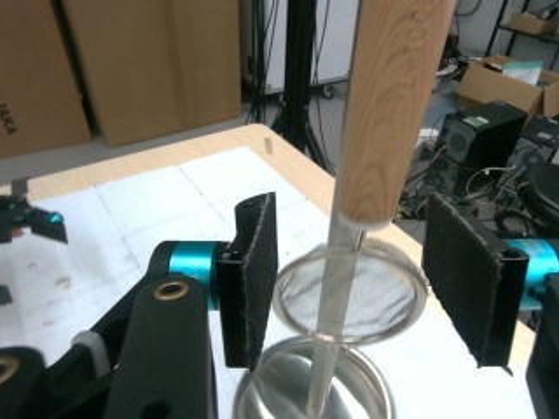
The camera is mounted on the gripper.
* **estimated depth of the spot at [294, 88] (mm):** 1486
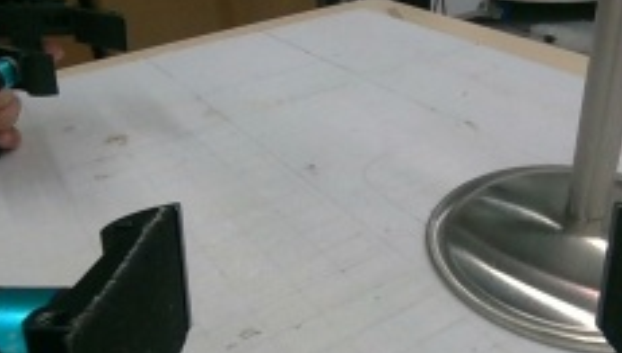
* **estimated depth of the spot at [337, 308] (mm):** 255
